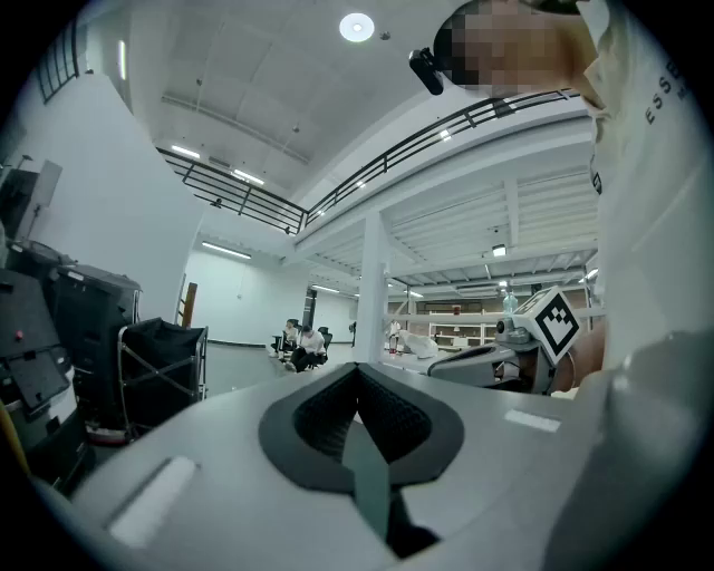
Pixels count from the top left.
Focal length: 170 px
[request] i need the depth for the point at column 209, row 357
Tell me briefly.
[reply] The z-distance from the camera to the point at column 209, row 357 is 230.6 centimetres.
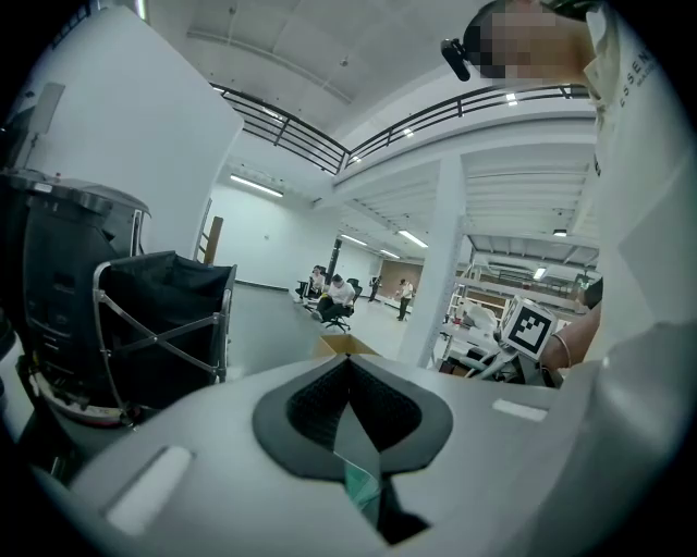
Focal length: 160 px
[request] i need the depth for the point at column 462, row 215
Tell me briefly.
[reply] The z-distance from the camera to the point at column 462, row 215 is 126.8 centimetres.
